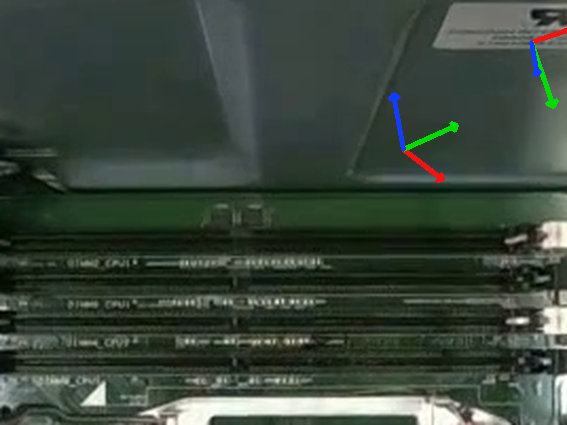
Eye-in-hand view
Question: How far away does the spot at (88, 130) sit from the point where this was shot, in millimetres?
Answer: Depth: 170 mm.

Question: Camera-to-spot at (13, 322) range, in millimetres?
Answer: The spot at (13, 322) sits about 211 mm away.

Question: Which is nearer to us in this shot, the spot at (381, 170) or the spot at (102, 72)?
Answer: The spot at (102, 72).

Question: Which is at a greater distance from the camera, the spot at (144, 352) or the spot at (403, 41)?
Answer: The spot at (144, 352) lies farther out.

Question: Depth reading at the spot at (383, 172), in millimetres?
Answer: Looks like 208 mm.

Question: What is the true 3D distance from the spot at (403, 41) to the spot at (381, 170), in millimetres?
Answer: approx 89 mm

